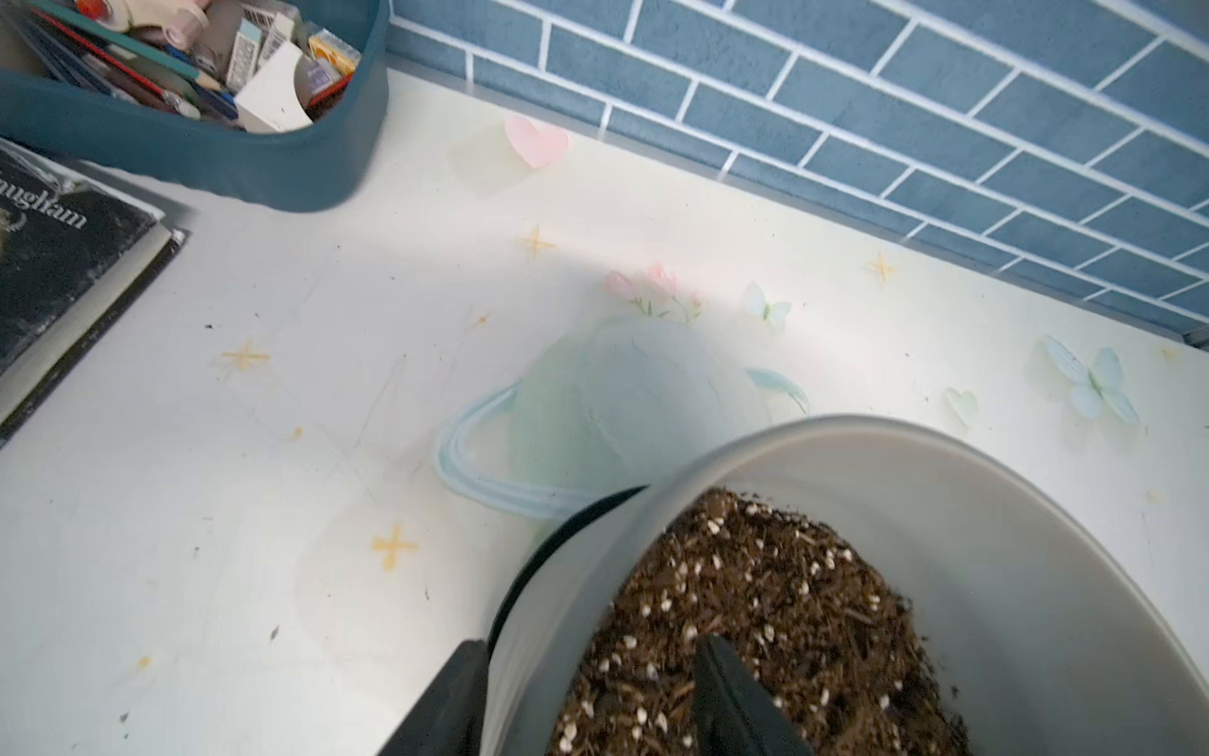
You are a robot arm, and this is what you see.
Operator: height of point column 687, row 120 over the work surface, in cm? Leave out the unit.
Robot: 1.9
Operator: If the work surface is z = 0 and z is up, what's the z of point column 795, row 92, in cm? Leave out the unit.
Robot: 6.9
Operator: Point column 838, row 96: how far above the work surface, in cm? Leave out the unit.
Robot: 7.8
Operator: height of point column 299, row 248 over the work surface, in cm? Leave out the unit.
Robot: 0.0
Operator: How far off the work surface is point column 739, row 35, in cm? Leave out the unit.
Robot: 8.9
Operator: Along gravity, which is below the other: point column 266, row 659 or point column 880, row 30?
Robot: point column 266, row 659
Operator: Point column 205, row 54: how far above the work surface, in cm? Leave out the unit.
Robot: 4.4
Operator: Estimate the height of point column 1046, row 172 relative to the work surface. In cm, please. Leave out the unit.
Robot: 8.6
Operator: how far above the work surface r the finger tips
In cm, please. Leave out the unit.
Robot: 16.3
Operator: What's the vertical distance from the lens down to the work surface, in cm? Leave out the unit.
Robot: 26.6
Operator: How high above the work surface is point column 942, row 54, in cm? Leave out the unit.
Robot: 12.5
